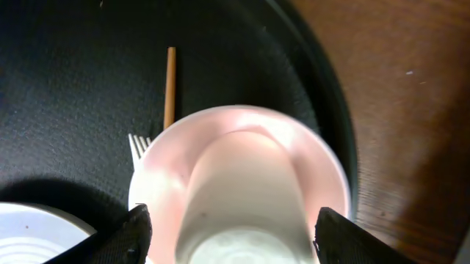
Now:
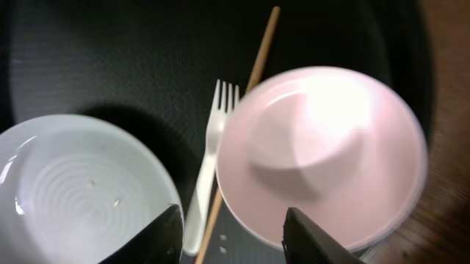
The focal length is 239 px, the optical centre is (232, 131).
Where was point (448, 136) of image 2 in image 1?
[379, 140]
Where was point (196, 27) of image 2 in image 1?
[96, 81]
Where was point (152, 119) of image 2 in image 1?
[74, 185]
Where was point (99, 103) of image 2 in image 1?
[11, 179]
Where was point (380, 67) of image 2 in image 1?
[294, 86]
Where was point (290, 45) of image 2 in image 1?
[197, 81]
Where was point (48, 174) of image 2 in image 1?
out of view
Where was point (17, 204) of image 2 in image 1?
out of view
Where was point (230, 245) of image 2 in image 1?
out of view
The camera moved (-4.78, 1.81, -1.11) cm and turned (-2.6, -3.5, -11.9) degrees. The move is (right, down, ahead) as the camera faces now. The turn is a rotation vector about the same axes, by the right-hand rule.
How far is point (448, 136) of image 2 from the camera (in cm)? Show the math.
Same point in image 1: (379, 140)
Lens distortion: small
With the camera's turn undone = (379, 140) rotated by (2.6, 3.5, 11.9) degrees = (395, 162)
Parallax in x = 395 - 448 = -53 px
Pixels from centre = 395 - 232 = 163 px
Depth = (focal length * move right - pixels from centre * move ahead) / parallax = (239 * (-4.78) - 163 * (-1.11)) / (-53) = (-1142.42 - (-180.93)) / (-53) = -961.49 / (-53) = 18.1 cm
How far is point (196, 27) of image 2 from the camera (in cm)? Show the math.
Same point in image 1: (96, 81)
Lens distortion: small
With the camera's turn undone = (96, 81) rotated by (2.6, 3.5, 11.9) degrees = (127, 46)
Parallax in x = 127 - 196 = -69 px
Pixels from centre = 127 - 232 = -105 px
Depth = (focal length * move right - pixels from centre * move ahead) / parallax = (239 * (-4.78) - (-105) * (-1.11)) / (-69) = (-1142.42 - 116.55) / (-69) = -1258.97 / (-69) = 18.2 cm
